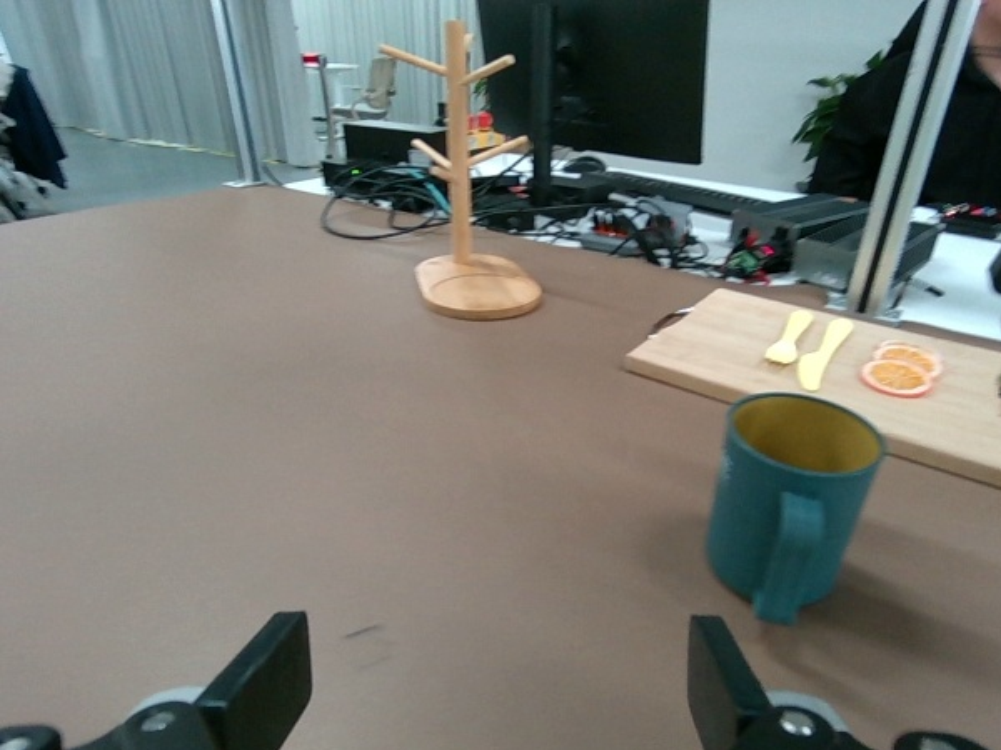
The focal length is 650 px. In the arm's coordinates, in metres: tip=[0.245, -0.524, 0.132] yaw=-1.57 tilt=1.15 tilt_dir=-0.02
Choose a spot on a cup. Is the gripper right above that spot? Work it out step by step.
Cup: pixel (793, 502)
Going straight down, the gripper lands: below the picture
Offset right in the picture ≈ 0.136 m
Offset up in the picture ≈ 0.137 m
Picture right, in the arm's axes = (cos(yaw), sin(yaw)) = (cos(-1.57), sin(-1.57)) = (0.001, -1.000)
Picture up, in the arm's axes = (-sin(yaw), cos(yaw)) = (1.000, 0.001)
Move = offset right · picture right + offset up · picture up = 0.136 · (0.001, -1.000) + 0.137 · (1.000, 0.001) = (0.137, -0.136) m
New position = tip + move = (0.245, -0.524) + (0.137, -0.136) = (0.382, -0.660) m
Length of the move = √(0.137² + (-0.136)²) = 0.193 m
Lined up (within 0.02 m)? 0.193 ≥ 0.02, so no
